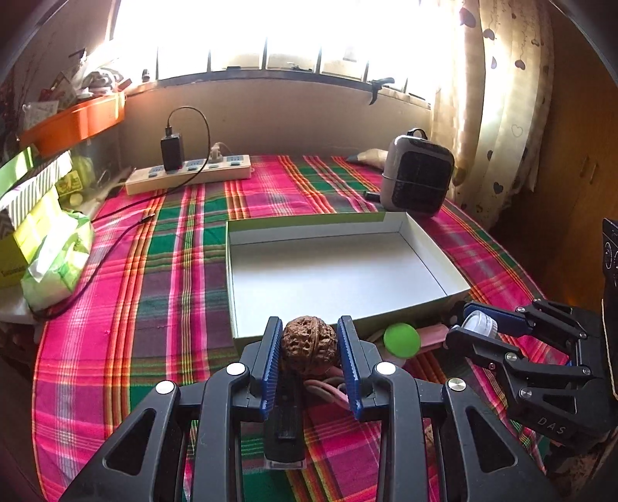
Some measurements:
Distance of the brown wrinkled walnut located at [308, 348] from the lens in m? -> That's 0.106 m.
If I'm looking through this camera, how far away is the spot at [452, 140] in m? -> Depth: 0.495 m.
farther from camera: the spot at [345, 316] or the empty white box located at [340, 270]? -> That's the empty white box located at [340, 270].
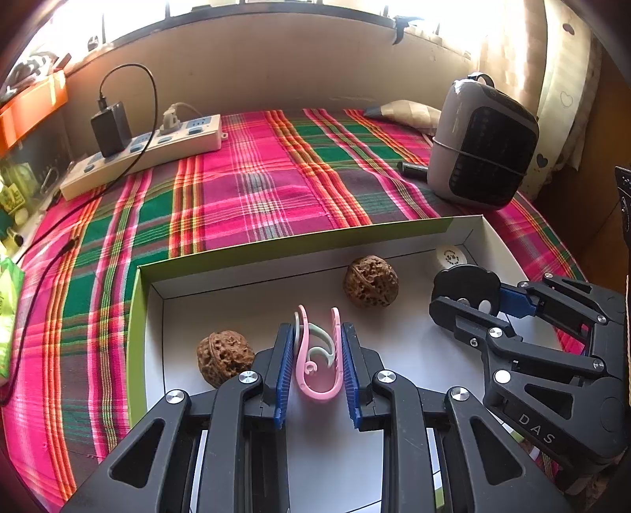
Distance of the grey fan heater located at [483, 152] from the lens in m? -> That's 0.167 m.
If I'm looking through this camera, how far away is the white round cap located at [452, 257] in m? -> Depth: 0.150 m.
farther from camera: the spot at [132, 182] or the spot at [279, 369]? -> That's the spot at [132, 182].
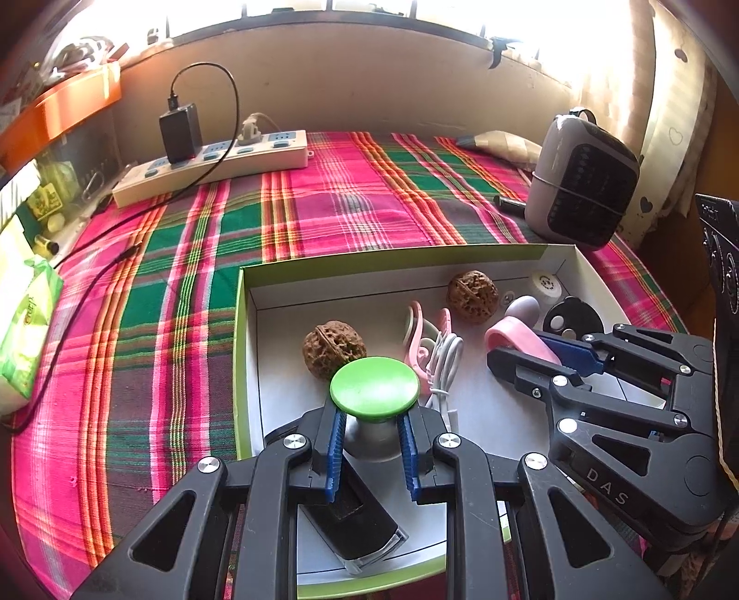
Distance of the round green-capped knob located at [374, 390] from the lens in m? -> That's 0.099 m.
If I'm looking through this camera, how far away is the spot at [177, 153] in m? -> Depth: 0.236 m.
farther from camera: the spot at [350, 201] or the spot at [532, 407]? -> That's the spot at [350, 201].
